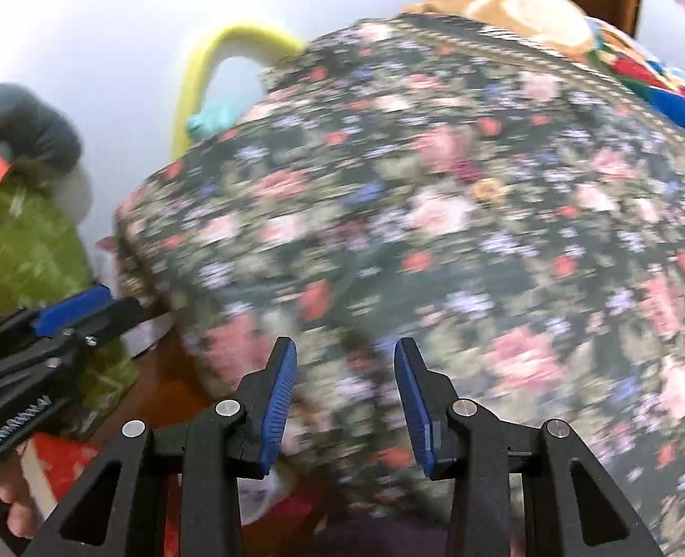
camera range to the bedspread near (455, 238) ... 0.244 m
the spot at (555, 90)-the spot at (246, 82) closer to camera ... The spot at (555, 90)
